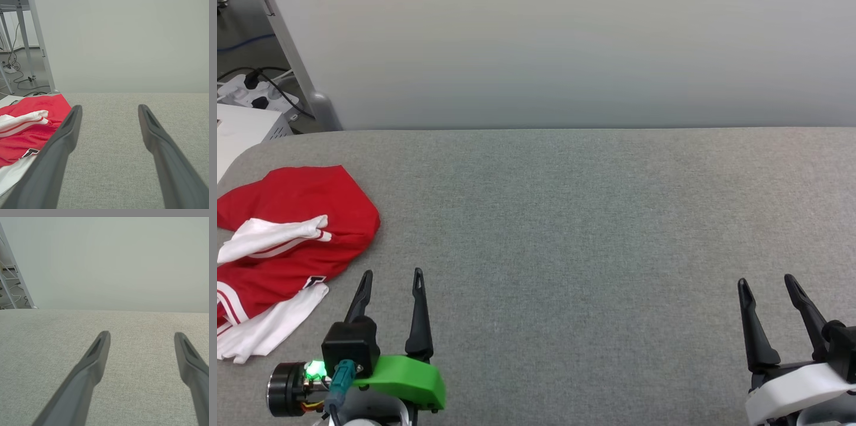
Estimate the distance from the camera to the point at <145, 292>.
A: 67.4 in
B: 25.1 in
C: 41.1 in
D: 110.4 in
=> B
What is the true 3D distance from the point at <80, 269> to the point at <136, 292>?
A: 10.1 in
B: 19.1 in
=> A
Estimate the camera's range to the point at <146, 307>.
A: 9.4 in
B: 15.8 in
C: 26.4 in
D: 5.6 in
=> C
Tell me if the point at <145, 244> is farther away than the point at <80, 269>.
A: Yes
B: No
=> B
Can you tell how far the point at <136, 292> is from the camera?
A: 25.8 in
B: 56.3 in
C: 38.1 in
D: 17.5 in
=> A
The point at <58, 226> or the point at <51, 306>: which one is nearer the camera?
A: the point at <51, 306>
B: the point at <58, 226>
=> B
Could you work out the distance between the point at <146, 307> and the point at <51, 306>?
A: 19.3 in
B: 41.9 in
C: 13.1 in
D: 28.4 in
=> A
